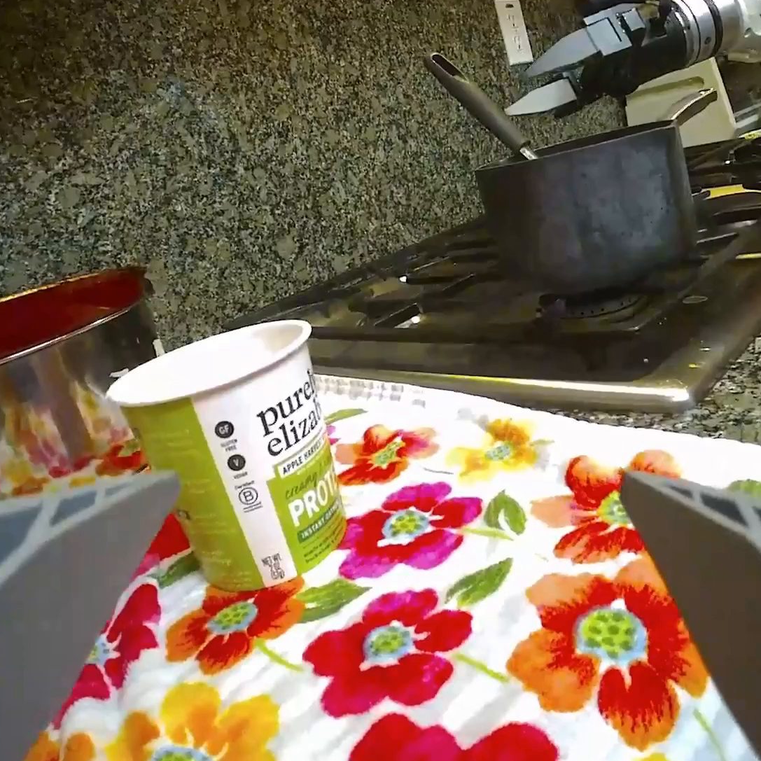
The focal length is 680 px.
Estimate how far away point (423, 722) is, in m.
0.18
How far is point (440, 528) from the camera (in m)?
0.28
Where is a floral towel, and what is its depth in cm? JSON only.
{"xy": [456, 755], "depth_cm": 16.9}
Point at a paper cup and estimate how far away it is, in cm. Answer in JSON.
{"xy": [226, 413], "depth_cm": 25.1}
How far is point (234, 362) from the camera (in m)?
0.31
